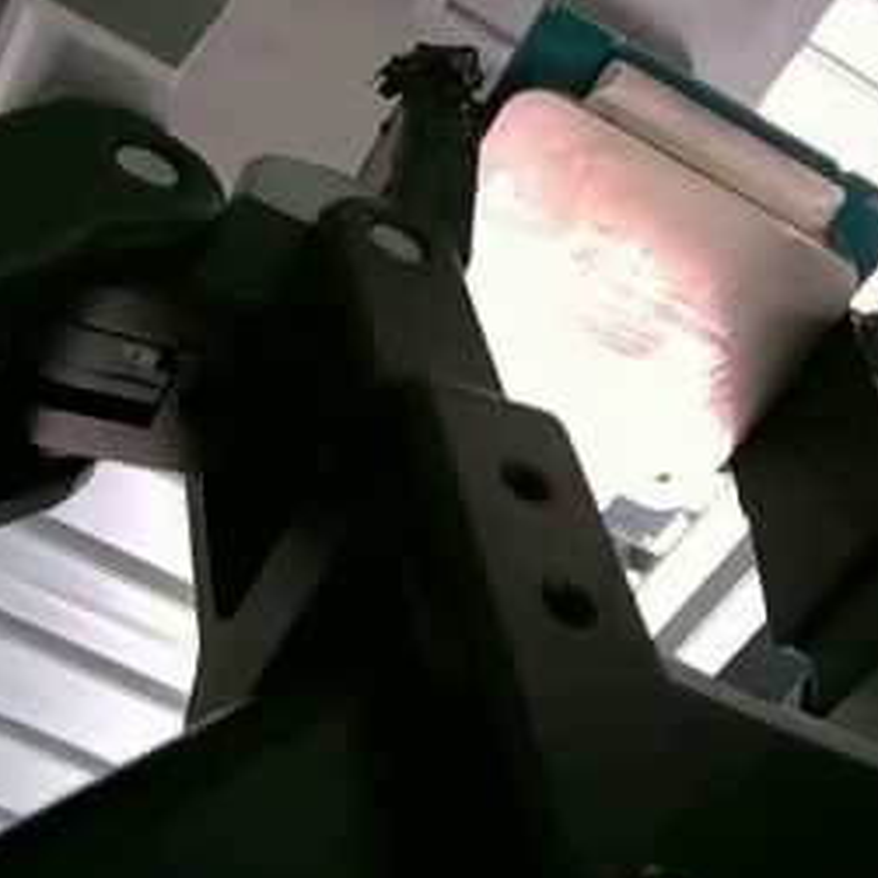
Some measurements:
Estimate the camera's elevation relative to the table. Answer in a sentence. The camera is 288mm above the table.
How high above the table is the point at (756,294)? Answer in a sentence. Relative to the table, the height of the point at (756,294) is 163mm.
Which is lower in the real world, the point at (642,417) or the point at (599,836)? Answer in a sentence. Of the point at (642,417) and the point at (599,836), the point at (642,417) is lower.
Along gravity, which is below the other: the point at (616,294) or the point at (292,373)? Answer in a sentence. Of the point at (616,294) and the point at (292,373), the point at (616,294) is lower.
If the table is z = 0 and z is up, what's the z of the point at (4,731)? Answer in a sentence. The point at (4,731) is 0mm above the table.
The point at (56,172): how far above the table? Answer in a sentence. Measured up from the table, the point at (56,172) is at 197mm.
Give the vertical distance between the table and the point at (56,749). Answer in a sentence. Relative to the table, the height of the point at (56,749) is 0mm.
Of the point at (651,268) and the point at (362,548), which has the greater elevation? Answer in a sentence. Of the point at (651,268) and the point at (362,548), the point at (362,548) is higher.
